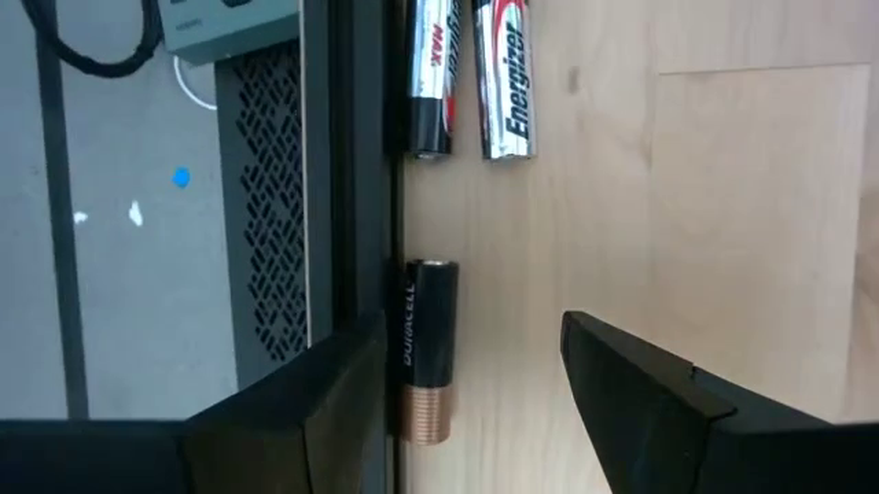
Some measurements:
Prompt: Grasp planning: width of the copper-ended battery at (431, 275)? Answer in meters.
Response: about 0.014 m

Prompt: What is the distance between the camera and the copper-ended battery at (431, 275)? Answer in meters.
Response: about 0.112 m

